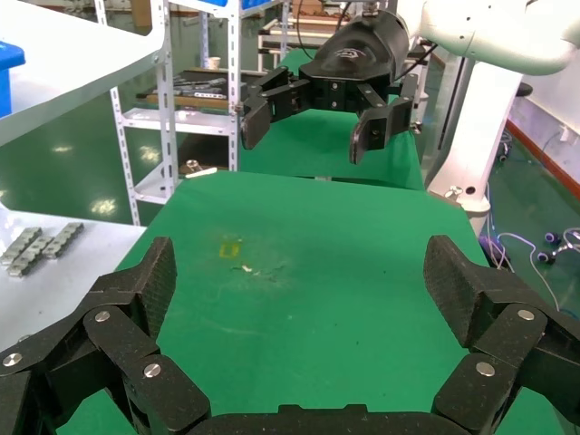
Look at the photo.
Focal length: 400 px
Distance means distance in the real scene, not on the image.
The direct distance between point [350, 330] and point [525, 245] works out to 85.9 in.
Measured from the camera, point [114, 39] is 25.4 in away.
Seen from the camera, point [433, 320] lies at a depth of 22.1 in.
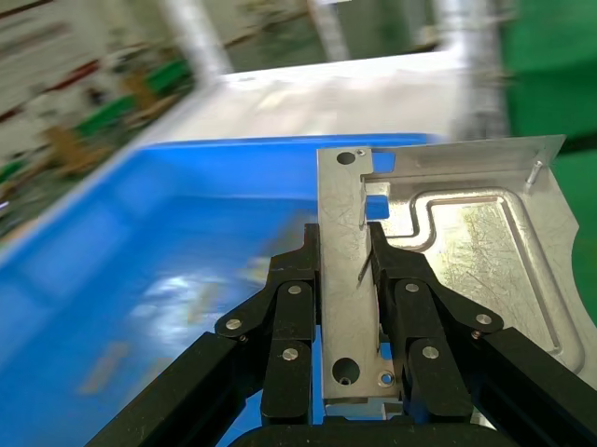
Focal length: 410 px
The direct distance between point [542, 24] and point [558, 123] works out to 15.5 in.
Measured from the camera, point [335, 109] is 24.3 in away.
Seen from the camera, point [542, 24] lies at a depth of 56.8 in.
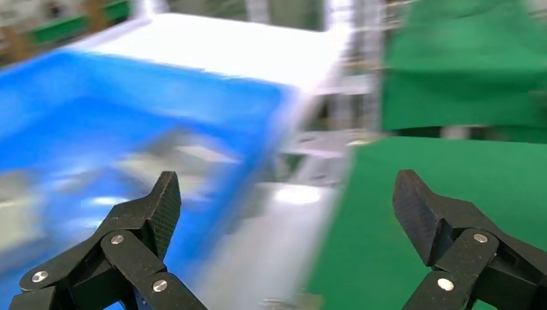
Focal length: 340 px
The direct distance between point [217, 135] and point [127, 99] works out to 5.8 in.
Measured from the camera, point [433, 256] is 5.0 in away.
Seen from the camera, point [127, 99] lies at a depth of 17.9 in.
